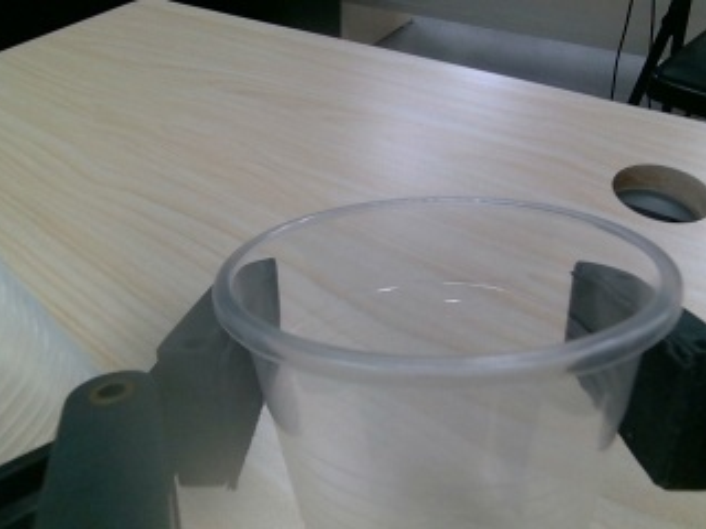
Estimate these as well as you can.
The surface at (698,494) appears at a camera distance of 5.7 inches.
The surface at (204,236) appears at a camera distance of 10.0 inches.
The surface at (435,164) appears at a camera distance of 11.0 inches.
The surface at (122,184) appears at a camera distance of 11.5 inches.
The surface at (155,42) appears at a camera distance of 17.5 inches.
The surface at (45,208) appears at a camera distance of 11.1 inches.
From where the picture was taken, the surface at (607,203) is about 9.6 inches away.
